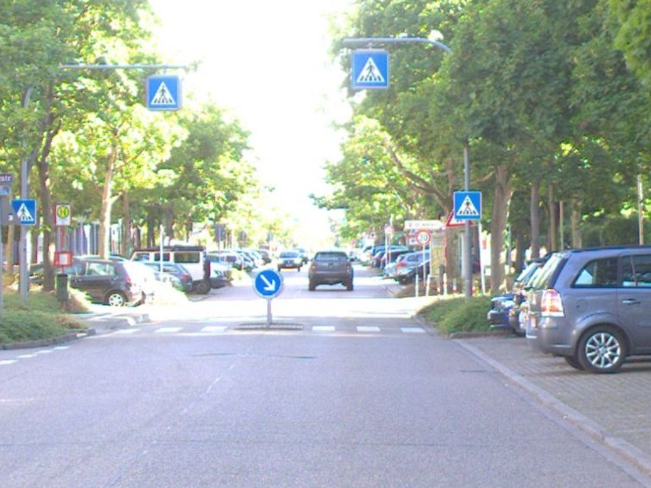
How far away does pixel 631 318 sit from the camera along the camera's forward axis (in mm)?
37425

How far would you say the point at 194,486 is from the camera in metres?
19.6

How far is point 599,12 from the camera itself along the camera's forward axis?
173ft

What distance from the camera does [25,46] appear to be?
178ft

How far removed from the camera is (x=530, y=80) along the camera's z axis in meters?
52.7

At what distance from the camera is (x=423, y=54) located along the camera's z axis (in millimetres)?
77796

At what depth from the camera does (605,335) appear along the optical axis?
123ft

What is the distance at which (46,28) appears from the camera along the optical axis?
182 feet
